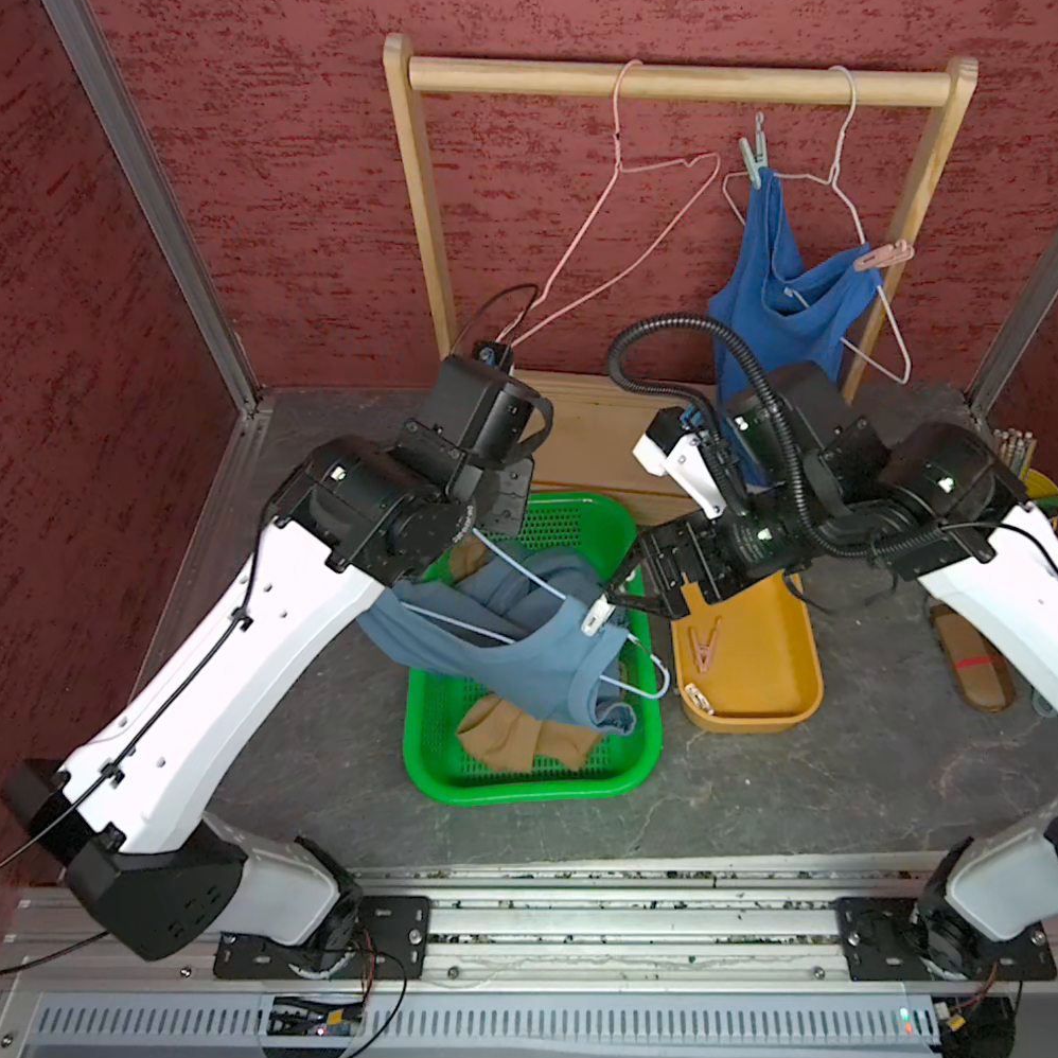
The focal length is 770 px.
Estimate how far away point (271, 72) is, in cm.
87.8
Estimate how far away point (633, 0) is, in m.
0.81
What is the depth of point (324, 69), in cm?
87.4
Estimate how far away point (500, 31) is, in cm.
83.6
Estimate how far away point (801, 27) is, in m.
0.83
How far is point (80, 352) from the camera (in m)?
0.85
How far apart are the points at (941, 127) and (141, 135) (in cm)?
89.8
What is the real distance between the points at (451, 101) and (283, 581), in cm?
68.2
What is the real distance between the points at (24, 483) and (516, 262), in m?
0.63
